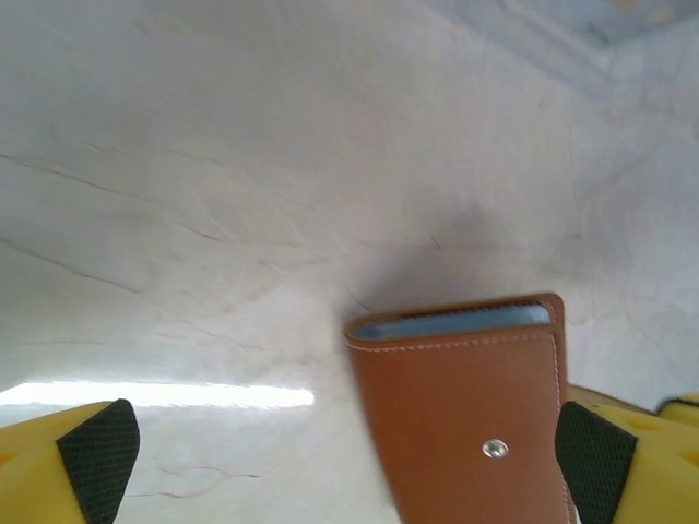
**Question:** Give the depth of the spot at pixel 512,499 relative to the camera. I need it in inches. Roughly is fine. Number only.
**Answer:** 7

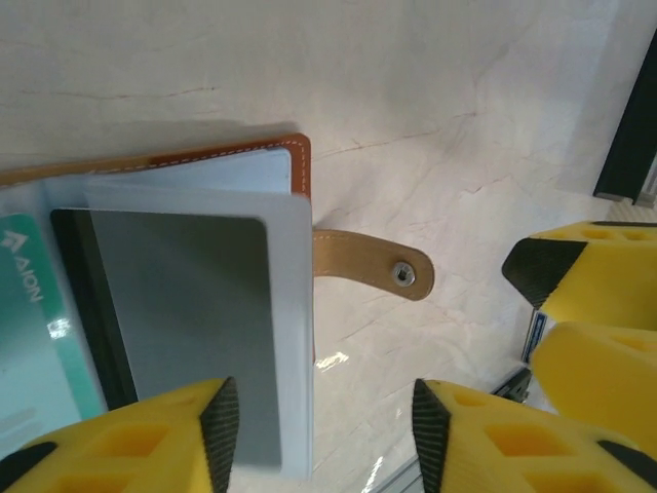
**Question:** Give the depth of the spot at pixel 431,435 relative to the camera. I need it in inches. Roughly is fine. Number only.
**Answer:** 3

